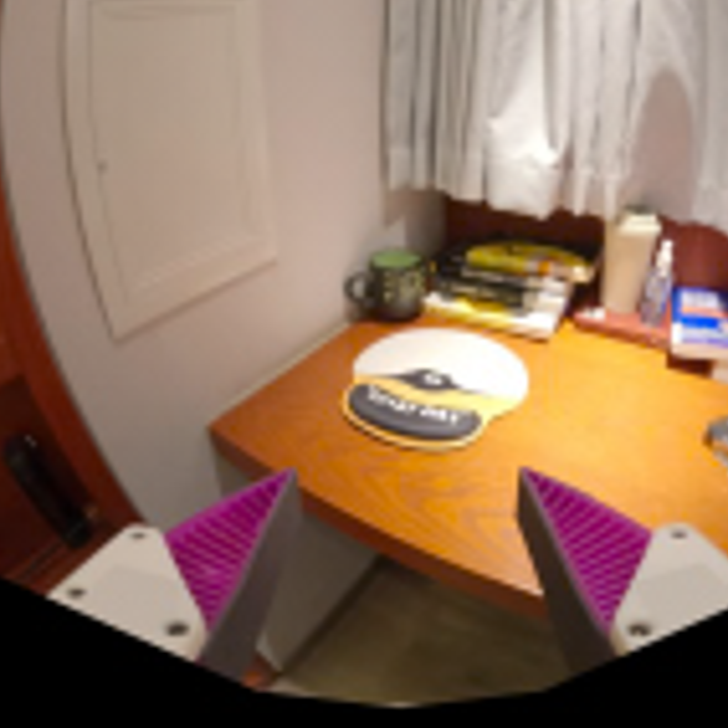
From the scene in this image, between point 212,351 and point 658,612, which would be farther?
point 212,351

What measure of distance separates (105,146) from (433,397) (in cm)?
45.5

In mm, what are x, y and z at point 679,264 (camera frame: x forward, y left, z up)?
(625, -546, 157)

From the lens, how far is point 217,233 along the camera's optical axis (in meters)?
0.469

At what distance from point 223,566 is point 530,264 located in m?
0.672

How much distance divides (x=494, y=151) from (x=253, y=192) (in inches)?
12.73

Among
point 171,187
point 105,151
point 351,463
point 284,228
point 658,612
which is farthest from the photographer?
point 284,228

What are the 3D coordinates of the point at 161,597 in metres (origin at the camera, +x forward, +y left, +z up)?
(0.080, 0.045, -0.052)

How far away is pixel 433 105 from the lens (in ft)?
2.033

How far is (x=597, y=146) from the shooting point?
0.487 m

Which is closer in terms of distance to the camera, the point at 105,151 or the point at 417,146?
the point at 105,151

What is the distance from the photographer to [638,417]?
470 mm

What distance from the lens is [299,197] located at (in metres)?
0.556

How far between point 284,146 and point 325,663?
3.673 ft

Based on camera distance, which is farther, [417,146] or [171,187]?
[417,146]

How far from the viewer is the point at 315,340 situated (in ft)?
2.206

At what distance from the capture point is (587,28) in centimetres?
39.9

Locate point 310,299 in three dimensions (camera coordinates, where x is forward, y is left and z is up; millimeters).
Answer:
(635, 78, 90)

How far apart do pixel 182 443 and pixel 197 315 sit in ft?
0.522

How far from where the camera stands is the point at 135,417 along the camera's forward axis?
17.72 inches

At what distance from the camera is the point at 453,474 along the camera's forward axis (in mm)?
447

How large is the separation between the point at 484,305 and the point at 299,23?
503 mm

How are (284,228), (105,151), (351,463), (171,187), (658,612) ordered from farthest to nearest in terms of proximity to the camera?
(284,228) → (351,463) → (171,187) → (105,151) → (658,612)
